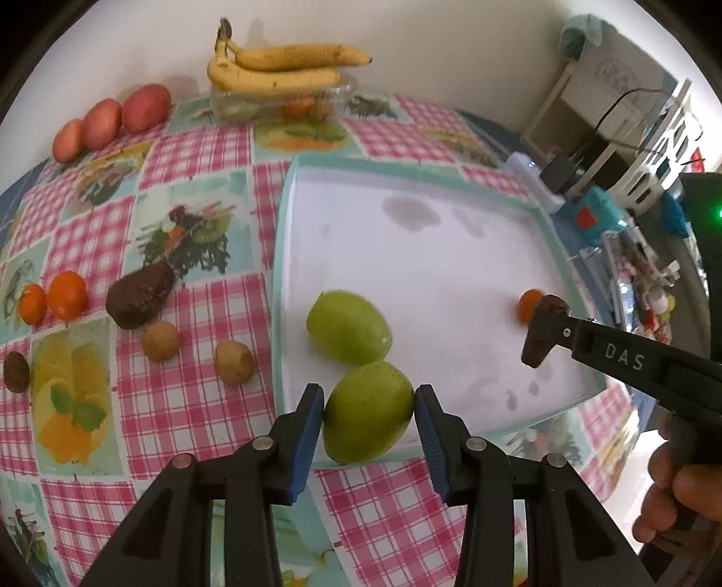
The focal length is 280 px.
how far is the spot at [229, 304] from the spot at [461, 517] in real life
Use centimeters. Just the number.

21.4

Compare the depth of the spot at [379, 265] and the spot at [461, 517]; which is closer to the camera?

spot at [461, 517]

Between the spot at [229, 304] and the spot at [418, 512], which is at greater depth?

spot at [229, 304]

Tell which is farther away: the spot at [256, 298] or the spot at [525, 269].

spot at [525, 269]

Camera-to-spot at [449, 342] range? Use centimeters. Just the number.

19.7

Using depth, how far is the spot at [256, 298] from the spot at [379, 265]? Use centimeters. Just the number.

9.4

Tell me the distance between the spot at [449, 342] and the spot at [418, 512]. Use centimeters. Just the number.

12.2

